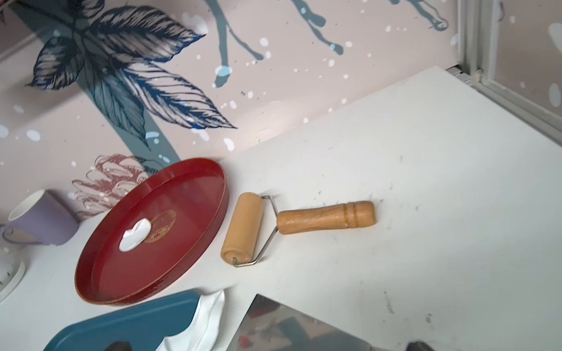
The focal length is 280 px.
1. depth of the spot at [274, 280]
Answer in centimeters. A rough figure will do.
32 cm or so.
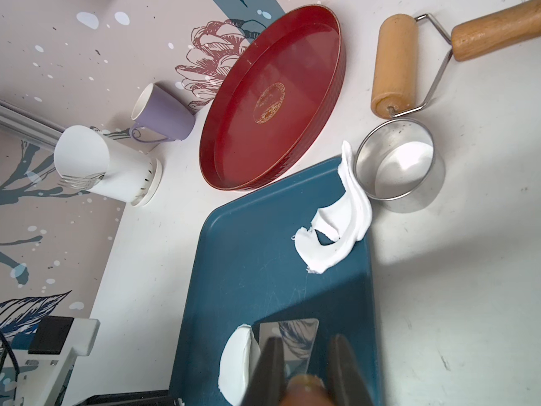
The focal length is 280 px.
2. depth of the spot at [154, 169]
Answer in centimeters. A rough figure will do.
67 cm or so.
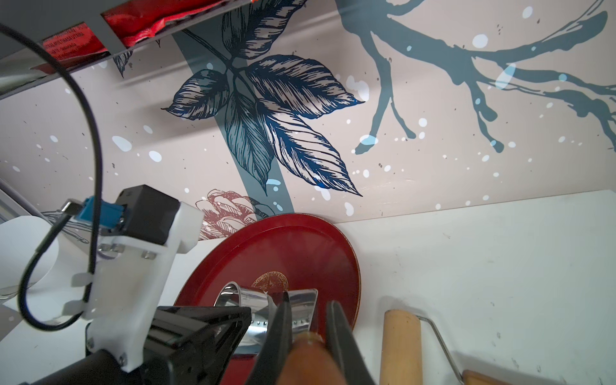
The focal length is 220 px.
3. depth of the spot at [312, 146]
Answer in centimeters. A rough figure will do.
39 cm or so.
